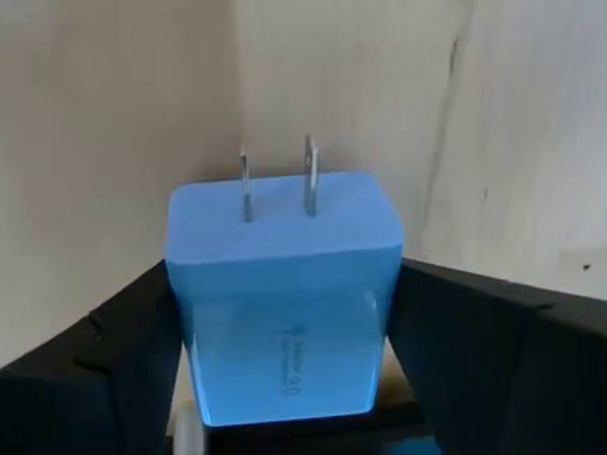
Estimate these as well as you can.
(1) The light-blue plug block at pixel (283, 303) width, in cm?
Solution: 4.3 cm
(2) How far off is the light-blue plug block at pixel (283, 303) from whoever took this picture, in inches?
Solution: 3.4 in
